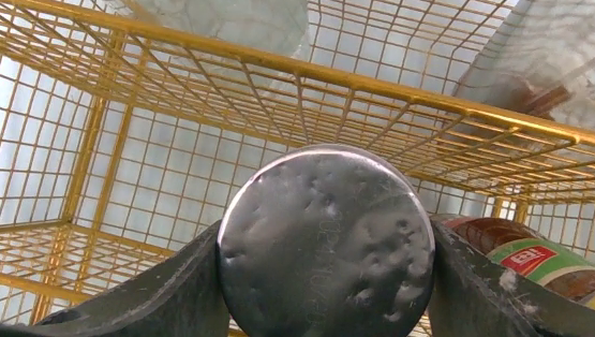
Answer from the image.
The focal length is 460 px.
From the camera, how far is the silver-lidded container at (326, 240) (centimeters)? Number only.
11.7
Which is the more distant of the spot at pixel (375, 22) and the spot at pixel (303, 255)?
spot at pixel (375, 22)
How far off is the spot at pixel (556, 306) from whoever took this picture (centimeters)? Number only.
7.6
farther from camera: the spot at pixel (42, 169) or the spot at pixel (350, 336)?
spot at pixel (42, 169)
Depth to the spot at pixel (252, 147), please. Report lengths in centimeters. Number only.
29.8
What's the distance from my viewpoint to the spot at pixel (437, 70) (centimeters)? Number only.
29.6
